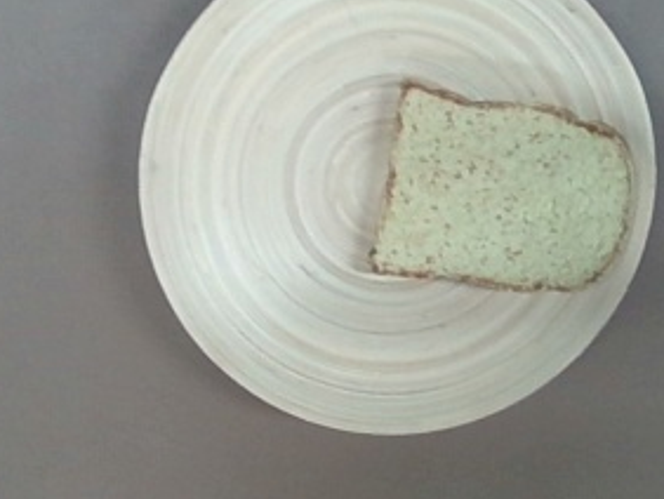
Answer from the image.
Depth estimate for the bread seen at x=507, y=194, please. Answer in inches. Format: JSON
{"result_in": 21.1}
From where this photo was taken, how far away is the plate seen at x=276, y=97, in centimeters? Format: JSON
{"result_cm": 54.7}
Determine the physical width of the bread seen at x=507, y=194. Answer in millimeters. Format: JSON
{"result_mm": 140}
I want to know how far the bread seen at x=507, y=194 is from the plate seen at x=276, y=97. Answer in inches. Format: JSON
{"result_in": 5.8}
